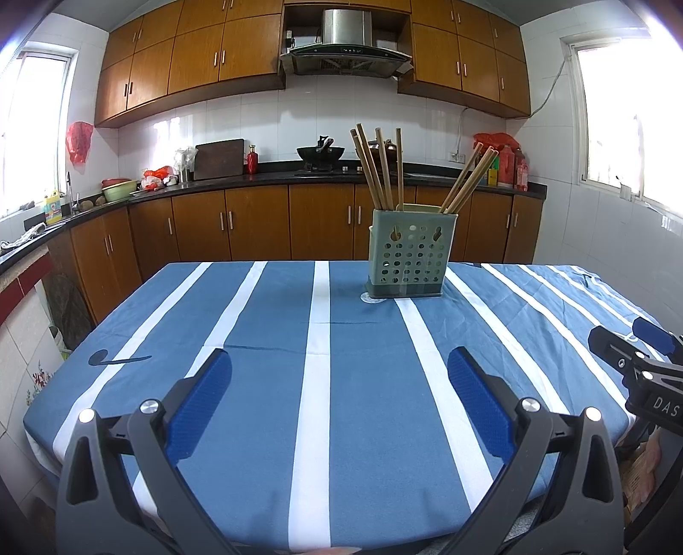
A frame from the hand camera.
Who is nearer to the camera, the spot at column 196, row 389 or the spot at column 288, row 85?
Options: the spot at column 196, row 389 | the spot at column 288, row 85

the spot at column 196, row 389

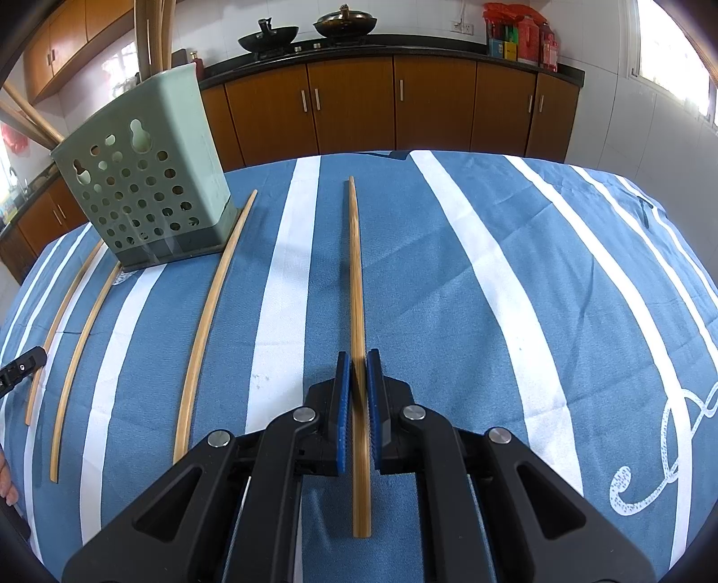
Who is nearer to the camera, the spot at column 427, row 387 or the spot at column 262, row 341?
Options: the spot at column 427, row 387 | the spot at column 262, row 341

the spot at column 427, row 387

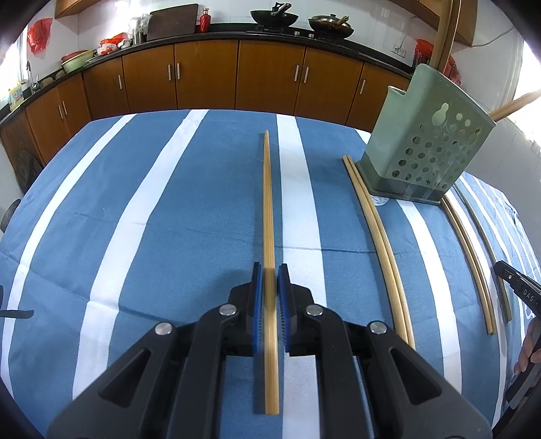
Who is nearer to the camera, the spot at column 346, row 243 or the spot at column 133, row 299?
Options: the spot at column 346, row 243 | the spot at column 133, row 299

the spot at column 133, row 299

